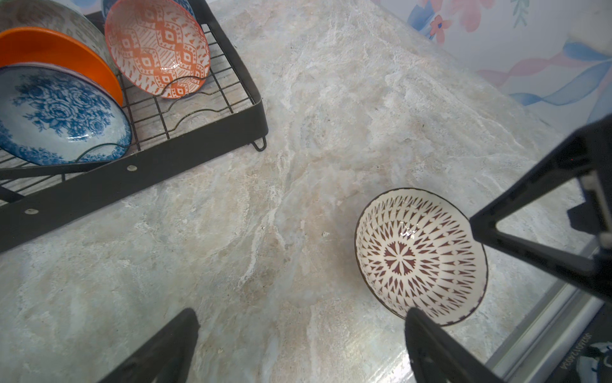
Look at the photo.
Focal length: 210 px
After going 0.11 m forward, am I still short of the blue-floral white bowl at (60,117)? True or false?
True
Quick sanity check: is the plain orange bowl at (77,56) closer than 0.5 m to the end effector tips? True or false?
True
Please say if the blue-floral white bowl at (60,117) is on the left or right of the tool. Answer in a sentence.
To center on the blue-floral white bowl at (60,117), the arm must translate left.
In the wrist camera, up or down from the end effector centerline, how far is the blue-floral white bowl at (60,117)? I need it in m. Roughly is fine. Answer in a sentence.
Aligning the fingers with the blue-floral white bowl at (60,117), as seen in the wrist camera, takes a vertical move of 0.05 m up.
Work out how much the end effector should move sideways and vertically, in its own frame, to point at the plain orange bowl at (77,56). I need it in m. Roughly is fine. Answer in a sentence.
The in-plane displacement from the gripper axis to the plain orange bowl at (77,56) amounts to 0.27 m left and 0.11 m up.
